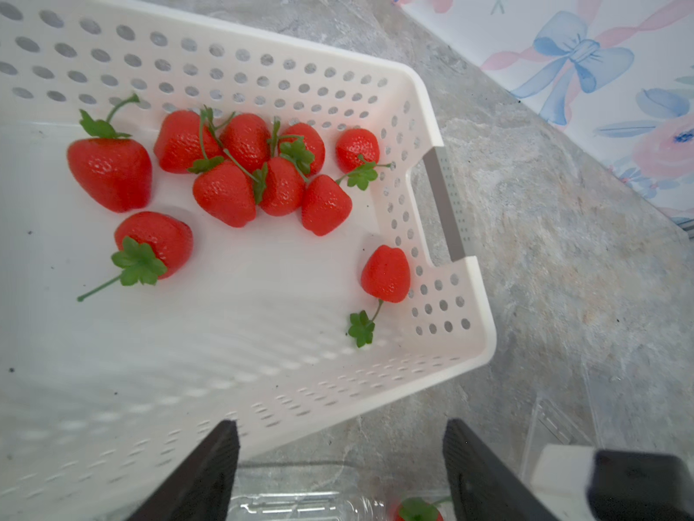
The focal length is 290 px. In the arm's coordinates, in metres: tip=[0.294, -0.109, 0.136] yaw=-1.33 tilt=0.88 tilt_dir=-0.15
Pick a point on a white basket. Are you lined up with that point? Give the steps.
White basket: at (338, 77)
Where the gripper would land if lowered vertically: (305, 414)
Error right in the image ≈ 0.020 m
Error up in the image ≈ 0.205 m
Image right, in the arm's axes = (cos(yaw), sin(yaw)) = (cos(-1.33), sin(-1.33)) = (0.238, -0.971)
Image up, in the arm's axes = (-sin(yaw), cos(yaw)) = (0.971, 0.238)
Move = error right * image right + error up * image up = 0.020 * (0.238, -0.971) + 0.205 * (0.971, 0.238) = (0.204, 0.029) m
New position = tip + move = (0.294, -0.109) + (0.204, 0.029) = (0.498, -0.080) m
Length of the move = sqrt(0.204^2 + 0.029^2) = 0.206 m
Lined up (within 0.02 m)? 0.206 >= 0.02, so no
